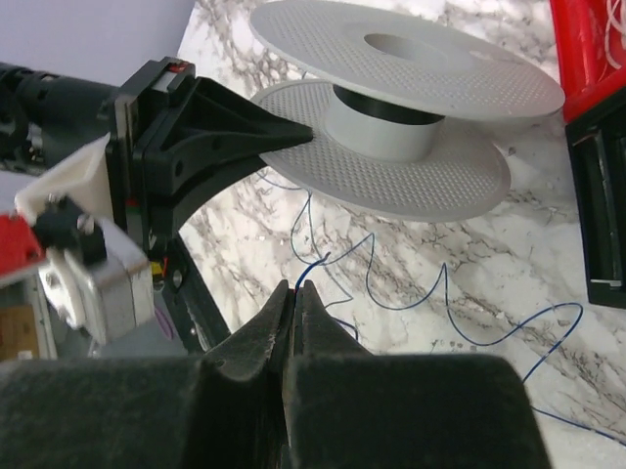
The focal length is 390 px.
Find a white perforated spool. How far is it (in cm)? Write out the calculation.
Location: (405, 61)
Endpoints: (251, 17), (561, 104)
Apparent size = sqrt((561 - 251)**2 + (104 - 17)**2) = 322 px
Real size ~ 18.0 cm
Distance = focal length * real size / apparent size = 390 * 18.0 / 322 = 21.8 cm
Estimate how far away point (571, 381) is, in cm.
27.5
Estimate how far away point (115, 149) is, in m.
0.17
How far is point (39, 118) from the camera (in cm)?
18.4
